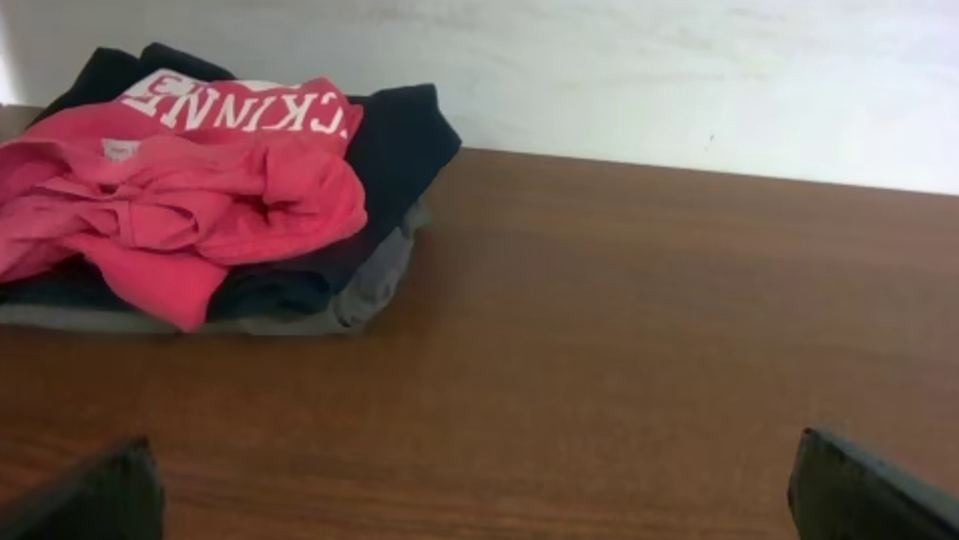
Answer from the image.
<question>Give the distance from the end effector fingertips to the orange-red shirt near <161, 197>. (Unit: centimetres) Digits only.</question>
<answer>28.7</answer>
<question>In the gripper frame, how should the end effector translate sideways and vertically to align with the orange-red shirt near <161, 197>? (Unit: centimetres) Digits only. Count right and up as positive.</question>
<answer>(-16.1, -5.4)</answer>
